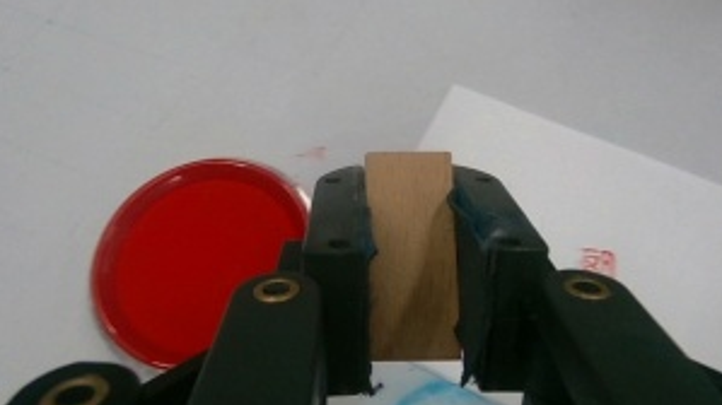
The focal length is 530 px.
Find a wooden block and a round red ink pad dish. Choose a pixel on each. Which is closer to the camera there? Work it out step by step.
Wooden block: at (414, 273), depth ≈ 10.1 cm
Round red ink pad dish: at (201, 227), depth ≈ 17.9 cm
Comparison: 10.1 < 17.9
Closer to the camera: wooden block
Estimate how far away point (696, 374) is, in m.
0.061
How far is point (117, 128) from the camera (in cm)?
21.3
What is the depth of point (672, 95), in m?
0.203
